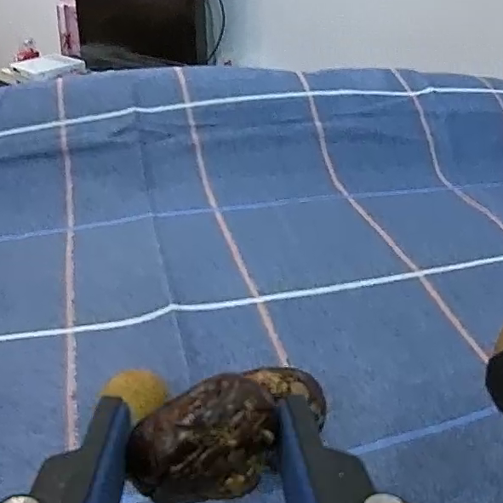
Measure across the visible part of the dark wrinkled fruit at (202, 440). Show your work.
True span ≈ 2.5 cm
Edges: (194, 387), (211, 499)
Span in the image = √((211 − 194)² + (499 − 387)²) = 113 px
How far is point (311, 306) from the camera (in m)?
0.242
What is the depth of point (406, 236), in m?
0.291
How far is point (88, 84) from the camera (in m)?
0.355
